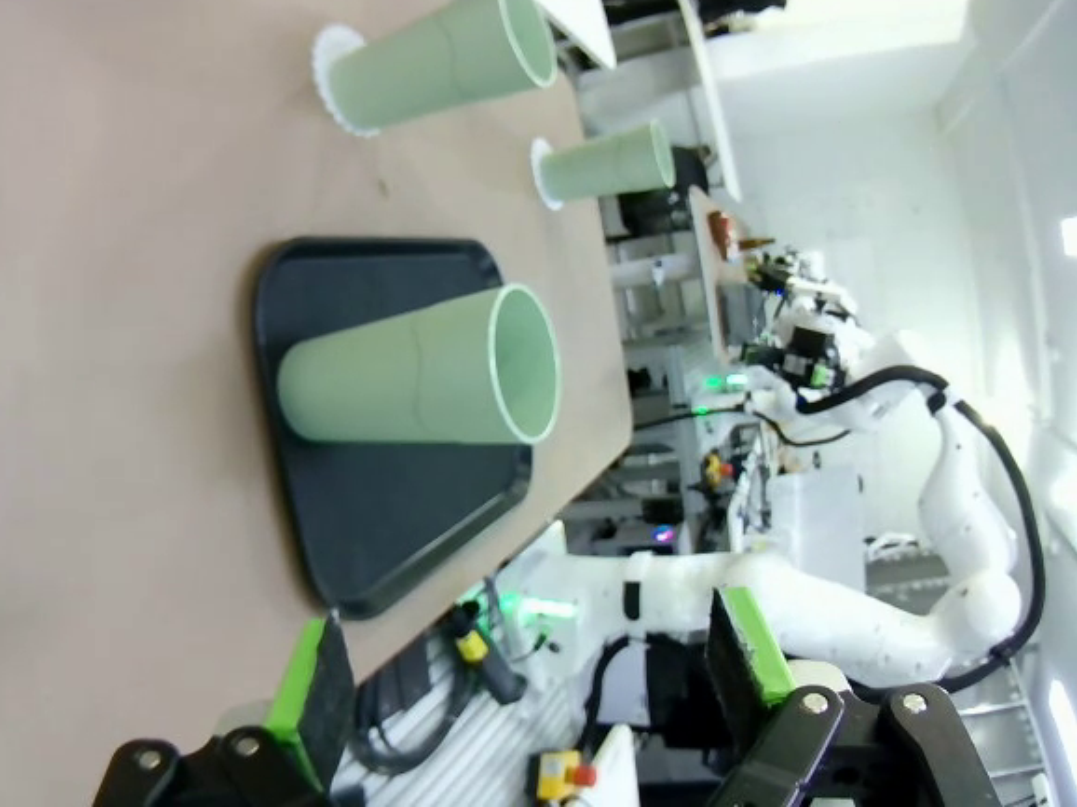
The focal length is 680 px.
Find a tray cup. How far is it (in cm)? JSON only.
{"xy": [420, 394], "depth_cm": 35.1}
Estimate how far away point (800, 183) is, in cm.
412.9
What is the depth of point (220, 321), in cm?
38.0
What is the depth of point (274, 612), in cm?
38.6
